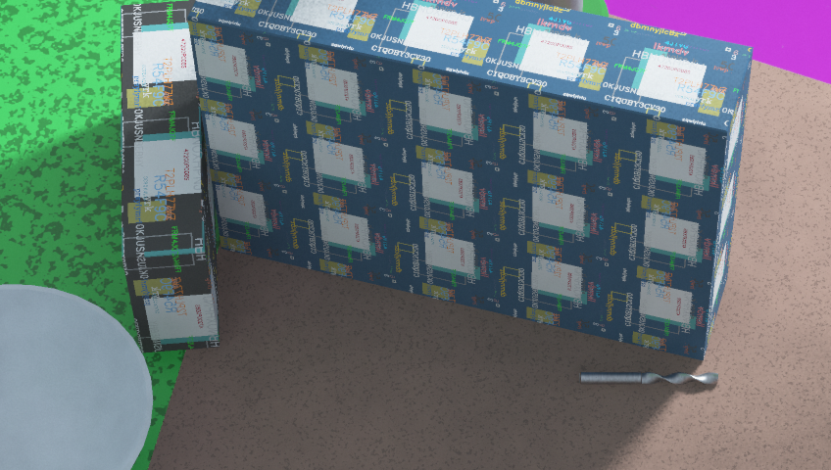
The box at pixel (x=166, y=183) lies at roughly 1.33 metres from the camera.
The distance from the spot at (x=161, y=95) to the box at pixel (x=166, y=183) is 0.06 metres.
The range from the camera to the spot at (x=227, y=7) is 1.26 metres.
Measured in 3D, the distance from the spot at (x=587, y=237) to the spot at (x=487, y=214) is 0.05 metres.
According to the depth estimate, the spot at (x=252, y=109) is 1.30 metres from the camera.
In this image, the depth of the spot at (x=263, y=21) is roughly 1.26 metres.
